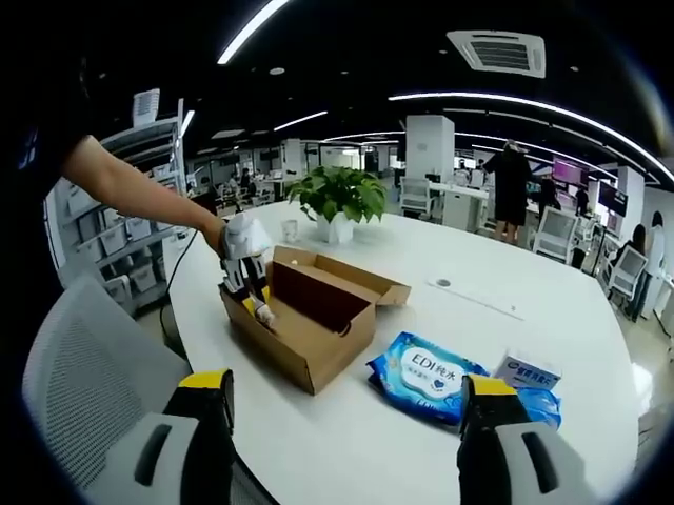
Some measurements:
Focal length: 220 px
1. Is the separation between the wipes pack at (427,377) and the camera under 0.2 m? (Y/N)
N
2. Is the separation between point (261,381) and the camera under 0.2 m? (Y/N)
N
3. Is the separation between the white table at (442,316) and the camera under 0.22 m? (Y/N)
N
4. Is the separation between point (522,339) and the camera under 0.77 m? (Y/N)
Y
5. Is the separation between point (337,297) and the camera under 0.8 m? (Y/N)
Y
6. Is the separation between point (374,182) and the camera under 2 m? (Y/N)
Y
